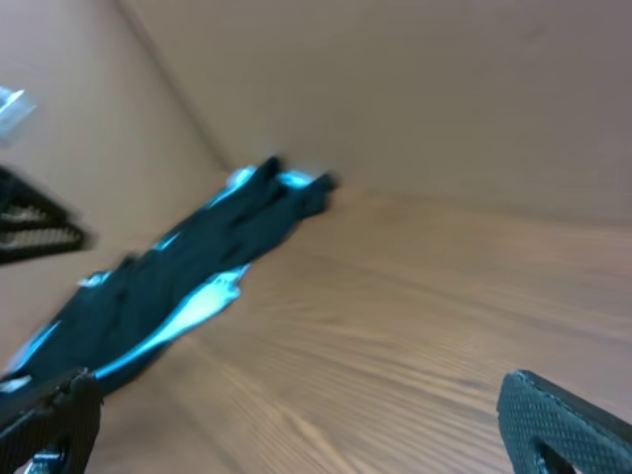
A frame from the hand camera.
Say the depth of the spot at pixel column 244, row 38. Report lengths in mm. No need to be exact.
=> 657 mm
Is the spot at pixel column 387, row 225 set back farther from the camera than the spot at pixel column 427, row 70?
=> yes
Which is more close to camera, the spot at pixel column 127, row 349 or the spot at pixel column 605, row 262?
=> the spot at pixel column 605, row 262
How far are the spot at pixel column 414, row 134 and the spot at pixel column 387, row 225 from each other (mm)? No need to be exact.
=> 139 mm
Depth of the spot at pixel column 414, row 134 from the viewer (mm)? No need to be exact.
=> 586 mm
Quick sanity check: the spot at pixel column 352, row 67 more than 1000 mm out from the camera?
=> no
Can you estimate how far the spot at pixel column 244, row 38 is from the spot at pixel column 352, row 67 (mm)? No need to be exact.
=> 201 mm
